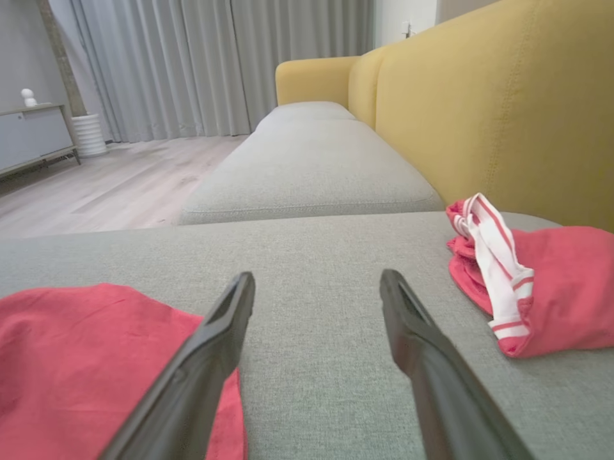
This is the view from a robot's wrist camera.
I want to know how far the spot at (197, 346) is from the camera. 76 mm
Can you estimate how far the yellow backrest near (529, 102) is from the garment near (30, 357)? 669 mm
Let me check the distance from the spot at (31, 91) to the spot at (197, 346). 3345 mm
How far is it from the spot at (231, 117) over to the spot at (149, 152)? 920 mm
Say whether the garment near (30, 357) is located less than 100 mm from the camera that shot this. No
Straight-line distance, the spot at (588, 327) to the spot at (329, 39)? 3472 mm
